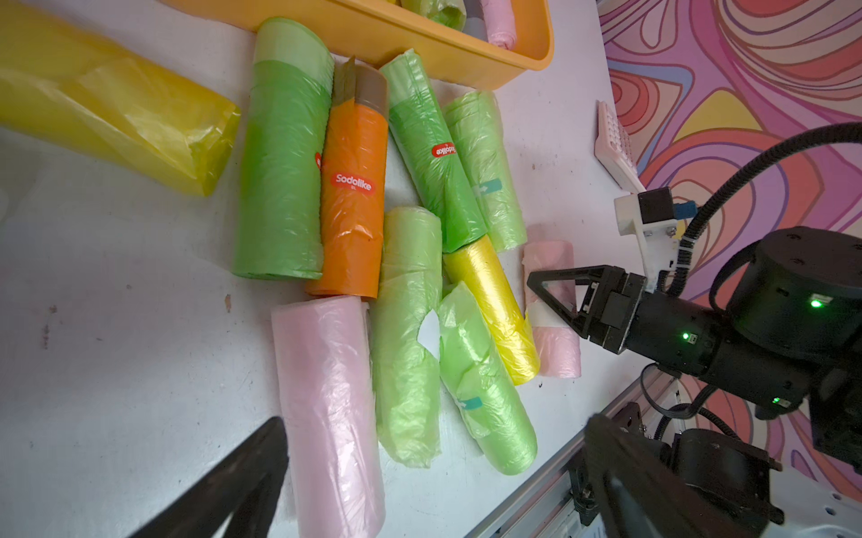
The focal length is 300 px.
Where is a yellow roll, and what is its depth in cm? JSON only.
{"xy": [474, 267], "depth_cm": 25.1}
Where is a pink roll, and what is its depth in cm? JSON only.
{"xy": [318, 329], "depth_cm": 16.3}
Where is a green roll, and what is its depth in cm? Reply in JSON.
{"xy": [279, 249], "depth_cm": 16.1}
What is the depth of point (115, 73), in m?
0.123
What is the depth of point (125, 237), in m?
0.153
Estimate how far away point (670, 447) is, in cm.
36.0
